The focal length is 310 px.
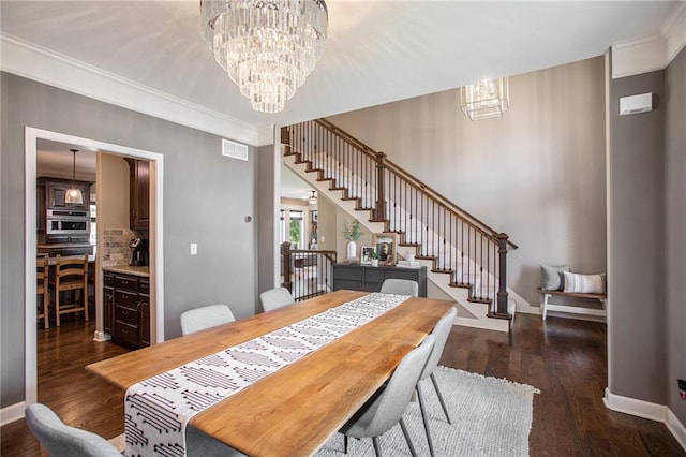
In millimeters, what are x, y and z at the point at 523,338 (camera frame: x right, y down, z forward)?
(2253, 1370, 3906)

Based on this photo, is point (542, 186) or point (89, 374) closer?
point (89, 374)

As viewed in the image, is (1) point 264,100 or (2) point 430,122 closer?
(1) point 264,100

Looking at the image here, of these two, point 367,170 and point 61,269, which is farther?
point 367,170

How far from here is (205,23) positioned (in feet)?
5.12

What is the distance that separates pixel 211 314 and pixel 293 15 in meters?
1.81

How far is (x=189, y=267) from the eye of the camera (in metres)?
3.34

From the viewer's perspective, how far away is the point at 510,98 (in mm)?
5227

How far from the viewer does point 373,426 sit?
1341mm

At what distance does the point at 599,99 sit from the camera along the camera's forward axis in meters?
4.68

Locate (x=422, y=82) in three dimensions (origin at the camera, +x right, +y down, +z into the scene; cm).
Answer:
(72, -131, 281)

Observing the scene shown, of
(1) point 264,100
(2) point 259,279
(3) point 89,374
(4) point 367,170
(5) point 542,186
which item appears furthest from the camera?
(4) point 367,170

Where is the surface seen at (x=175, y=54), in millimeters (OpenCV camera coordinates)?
(-1268, -1317, 2367)

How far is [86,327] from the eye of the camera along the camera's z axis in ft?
14.0

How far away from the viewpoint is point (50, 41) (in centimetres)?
220

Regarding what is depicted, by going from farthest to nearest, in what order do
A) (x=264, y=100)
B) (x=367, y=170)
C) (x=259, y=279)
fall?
(x=367, y=170)
(x=259, y=279)
(x=264, y=100)

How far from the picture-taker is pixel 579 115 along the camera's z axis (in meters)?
4.78

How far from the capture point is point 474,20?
1951mm

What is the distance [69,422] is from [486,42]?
12.9 feet

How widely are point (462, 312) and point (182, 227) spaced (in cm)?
385

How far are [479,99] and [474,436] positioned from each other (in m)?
3.36

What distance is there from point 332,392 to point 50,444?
2.71ft

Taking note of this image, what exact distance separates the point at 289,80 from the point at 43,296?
189 inches
